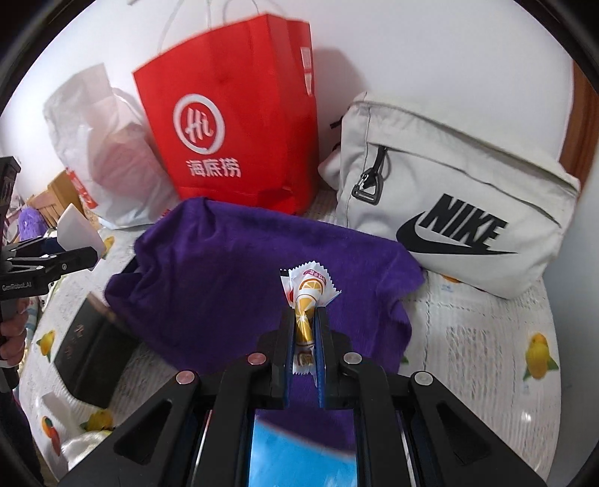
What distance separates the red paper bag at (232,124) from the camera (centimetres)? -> 22.1
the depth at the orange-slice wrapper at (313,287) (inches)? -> 5.0
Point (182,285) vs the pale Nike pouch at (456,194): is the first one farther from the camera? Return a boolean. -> True
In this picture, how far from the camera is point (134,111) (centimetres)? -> 31.7
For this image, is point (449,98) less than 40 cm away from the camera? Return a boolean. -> True
